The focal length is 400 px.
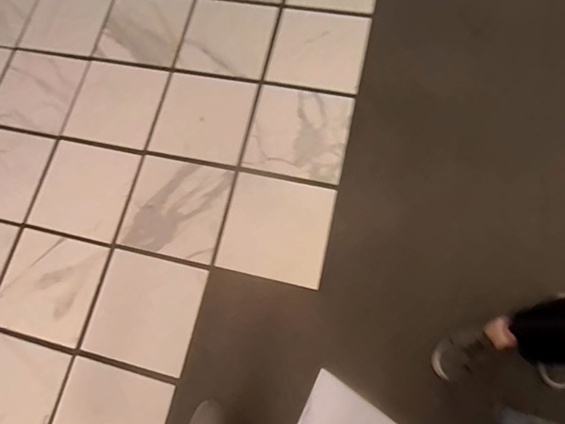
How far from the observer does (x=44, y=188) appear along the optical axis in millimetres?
1275

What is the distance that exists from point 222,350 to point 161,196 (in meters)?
0.501

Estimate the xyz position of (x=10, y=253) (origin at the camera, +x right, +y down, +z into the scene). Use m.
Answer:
(-0.886, 0.136, 1.211)

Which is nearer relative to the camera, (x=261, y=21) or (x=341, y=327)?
(x=341, y=327)

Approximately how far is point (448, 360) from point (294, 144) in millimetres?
739

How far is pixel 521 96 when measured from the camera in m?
1.456

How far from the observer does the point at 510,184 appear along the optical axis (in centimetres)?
137.5

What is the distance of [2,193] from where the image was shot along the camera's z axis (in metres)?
1.257

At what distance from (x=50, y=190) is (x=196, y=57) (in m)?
0.677

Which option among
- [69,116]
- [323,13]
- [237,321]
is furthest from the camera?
[323,13]

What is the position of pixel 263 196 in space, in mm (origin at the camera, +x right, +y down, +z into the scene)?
(-62, -47, 1230)

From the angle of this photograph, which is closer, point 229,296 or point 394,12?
point 229,296

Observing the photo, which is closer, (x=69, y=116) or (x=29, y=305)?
(x=29, y=305)

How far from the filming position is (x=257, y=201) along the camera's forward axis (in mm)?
1221

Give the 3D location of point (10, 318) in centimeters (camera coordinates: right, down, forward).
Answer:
(-83.4, 32.6, 114.3)

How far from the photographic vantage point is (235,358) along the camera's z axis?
3.622 feet

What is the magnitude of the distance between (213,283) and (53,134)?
2.598ft

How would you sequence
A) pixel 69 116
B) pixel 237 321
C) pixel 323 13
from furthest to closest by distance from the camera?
pixel 323 13 > pixel 69 116 > pixel 237 321

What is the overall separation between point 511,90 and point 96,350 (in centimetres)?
161.7

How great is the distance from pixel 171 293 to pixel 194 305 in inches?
3.00

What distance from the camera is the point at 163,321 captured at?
1.133m

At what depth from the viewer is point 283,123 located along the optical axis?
1.295 m

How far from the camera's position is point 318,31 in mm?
1463
